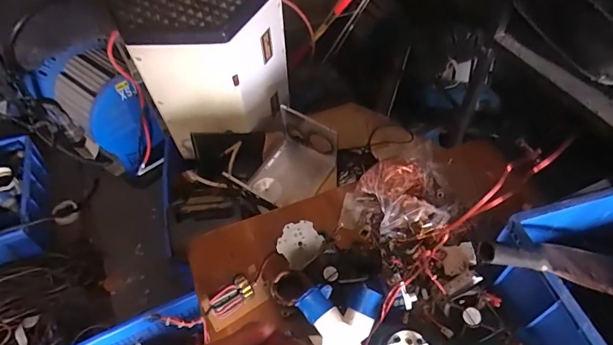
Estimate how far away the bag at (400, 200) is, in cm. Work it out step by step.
Endpoints: (384, 161), (423, 237)
Physical size ≈ 18.9 cm
Apparent size = √((423 - 384)² + (237 - 161)²) = 85 px
Focal length ≈ 400 px
Depth = focal length · physical size / apparent size = 400 · 18.9 / 85 = 88.9 cm
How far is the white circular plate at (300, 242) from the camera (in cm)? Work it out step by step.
Endpoints: (278, 253), (313, 224)
Physical size ≈ 9.0 cm
Apparent size = √((313 - 278)² + (253 - 224)²) = 45 px
Depth = focal length · physical size / apparent size = 400 · 9.0 / 45 = 80.0 cm
